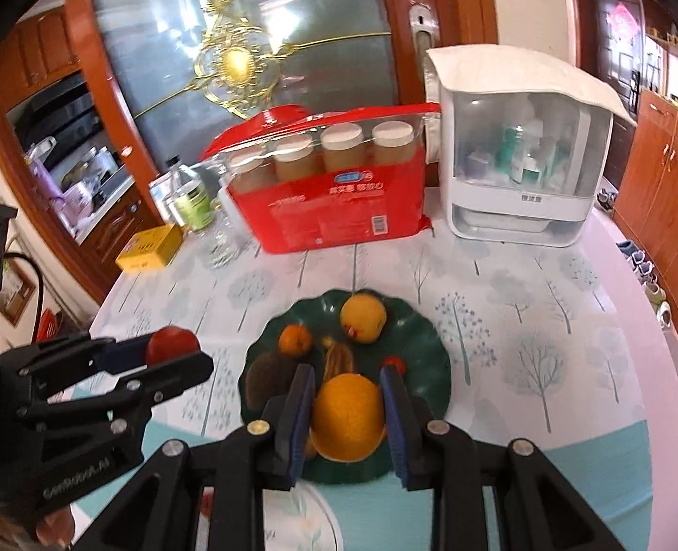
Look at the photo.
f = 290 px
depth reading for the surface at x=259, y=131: 13.7 inches
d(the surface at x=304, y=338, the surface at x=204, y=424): 7.0 inches
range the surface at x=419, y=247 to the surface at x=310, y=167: 8.2 inches
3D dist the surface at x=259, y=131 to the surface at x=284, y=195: 4.0 inches
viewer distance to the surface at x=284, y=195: 15.2 inches
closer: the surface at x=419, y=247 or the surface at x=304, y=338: the surface at x=304, y=338
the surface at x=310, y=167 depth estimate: 14.4 inches
